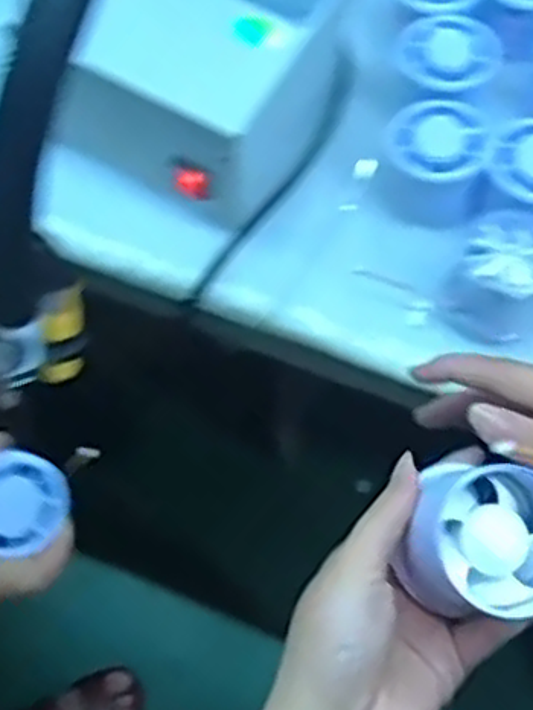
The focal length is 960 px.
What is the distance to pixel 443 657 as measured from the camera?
371 mm

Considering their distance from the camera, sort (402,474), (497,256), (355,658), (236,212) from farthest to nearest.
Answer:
(236,212), (497,256), (402,474), (355,658)

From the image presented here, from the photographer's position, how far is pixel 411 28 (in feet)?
1.907

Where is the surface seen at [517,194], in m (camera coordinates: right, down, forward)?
(0.141, -0.091, 0.540)

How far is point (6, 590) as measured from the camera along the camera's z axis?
0.497 meters

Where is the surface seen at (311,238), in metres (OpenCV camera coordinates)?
(0.028, -0.074, 0.605)

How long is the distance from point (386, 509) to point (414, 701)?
0.067 meters

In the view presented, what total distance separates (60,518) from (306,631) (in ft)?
0.736

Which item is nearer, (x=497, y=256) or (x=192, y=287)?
(x=497, y=256)

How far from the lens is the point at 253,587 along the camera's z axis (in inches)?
46.08

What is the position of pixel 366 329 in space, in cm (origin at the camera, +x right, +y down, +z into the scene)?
(5.9, -1.6, 57.3)

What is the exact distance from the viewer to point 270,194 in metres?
0.579

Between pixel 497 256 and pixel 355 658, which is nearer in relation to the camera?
pixel 355 658

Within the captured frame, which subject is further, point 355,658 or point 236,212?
point 236,212

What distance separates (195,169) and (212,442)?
65.6 cm

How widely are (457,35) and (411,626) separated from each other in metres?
0.364

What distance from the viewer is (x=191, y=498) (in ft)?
3.767

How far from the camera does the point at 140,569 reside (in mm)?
1197

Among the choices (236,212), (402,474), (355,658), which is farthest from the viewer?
(236,212)

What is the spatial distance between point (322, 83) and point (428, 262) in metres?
0.128

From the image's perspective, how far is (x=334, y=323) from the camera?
1.900ft

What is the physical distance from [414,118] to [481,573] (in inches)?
11.84

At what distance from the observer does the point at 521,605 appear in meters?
0.343
